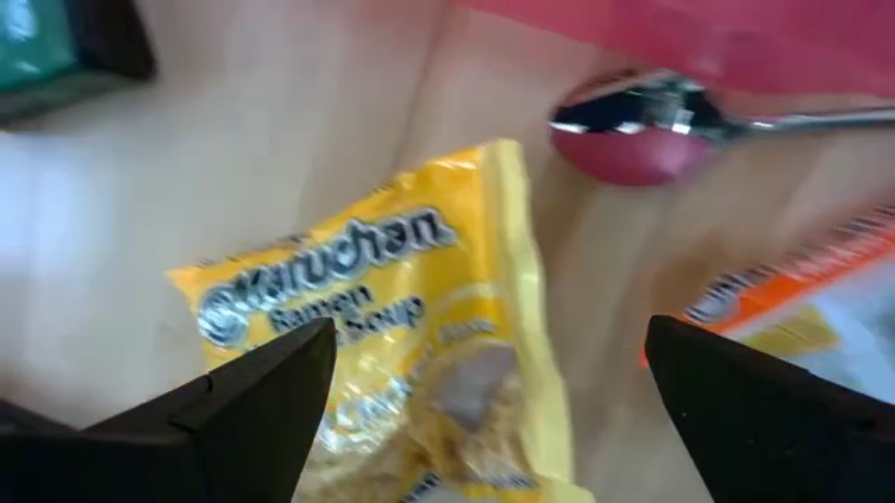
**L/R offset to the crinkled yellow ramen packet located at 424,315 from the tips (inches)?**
left by 0.7 inches

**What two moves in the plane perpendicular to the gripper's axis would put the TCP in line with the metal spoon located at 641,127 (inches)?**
right by 1.9 inches and up by 1.8 inches

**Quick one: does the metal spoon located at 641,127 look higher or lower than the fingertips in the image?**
higher

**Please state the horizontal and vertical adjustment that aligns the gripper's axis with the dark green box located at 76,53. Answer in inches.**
left by 5.3 inches and up by 2.7 inches

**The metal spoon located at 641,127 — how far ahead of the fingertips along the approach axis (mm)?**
approximately 46 millimetres

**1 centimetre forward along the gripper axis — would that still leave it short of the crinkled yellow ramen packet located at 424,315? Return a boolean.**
true

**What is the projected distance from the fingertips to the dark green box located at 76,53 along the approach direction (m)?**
approximately 0.065 metres

